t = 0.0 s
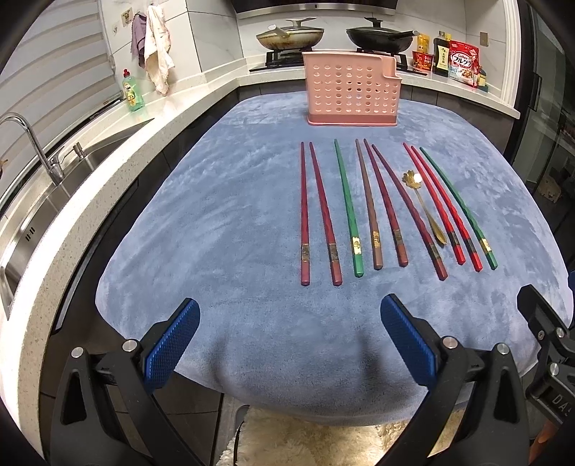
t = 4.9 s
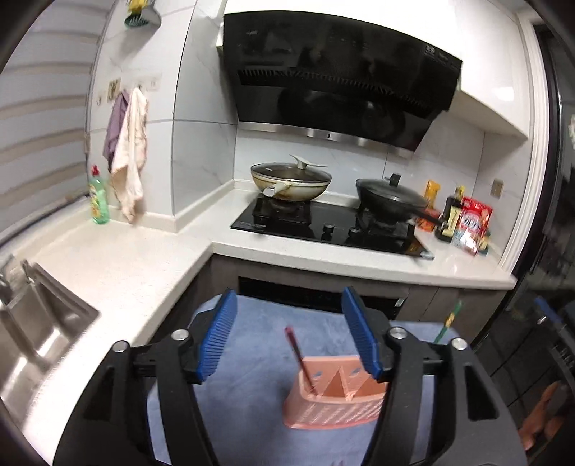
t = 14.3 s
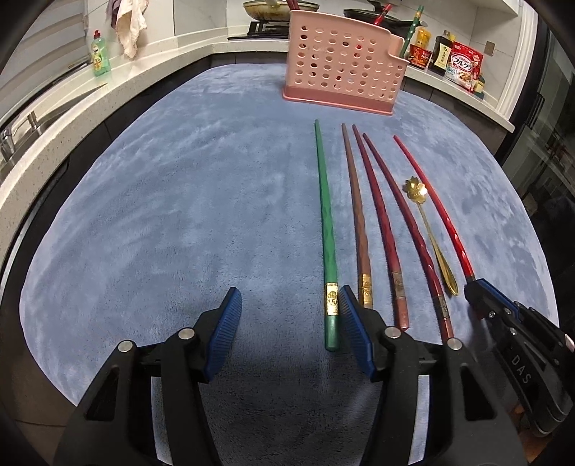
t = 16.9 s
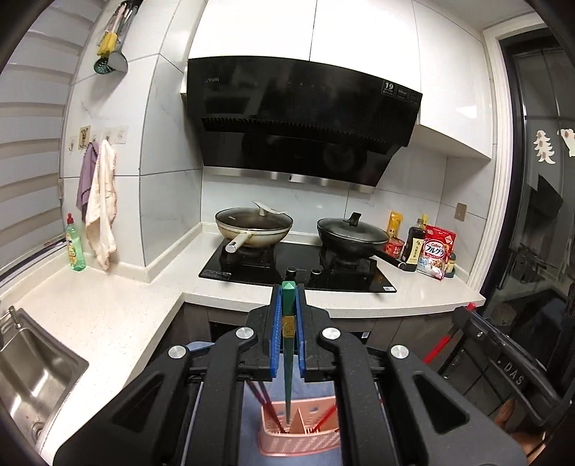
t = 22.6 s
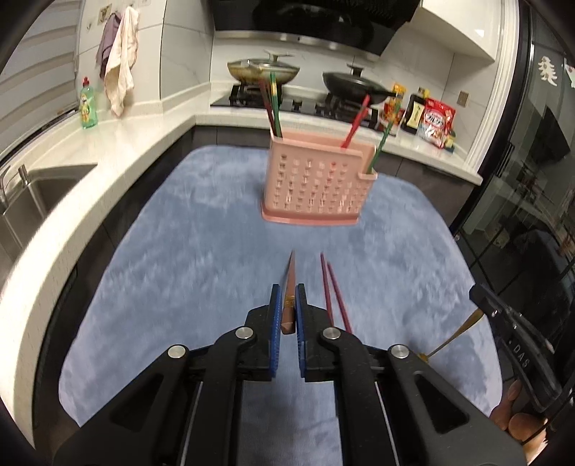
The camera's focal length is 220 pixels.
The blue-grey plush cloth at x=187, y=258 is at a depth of 29.3 centimeters.
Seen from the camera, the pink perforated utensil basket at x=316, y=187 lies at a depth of 34.3 centimeters.
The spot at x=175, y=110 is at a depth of 65.1 centimeters.
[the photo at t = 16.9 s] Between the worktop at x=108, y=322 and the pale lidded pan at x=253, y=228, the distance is 59.1 centimeters.
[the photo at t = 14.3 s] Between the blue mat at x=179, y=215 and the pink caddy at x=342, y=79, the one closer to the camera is the blue mat.
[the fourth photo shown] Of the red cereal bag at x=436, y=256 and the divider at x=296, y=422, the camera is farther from the red cereal bag.
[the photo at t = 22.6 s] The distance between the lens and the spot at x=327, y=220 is 39.4 centimeters.
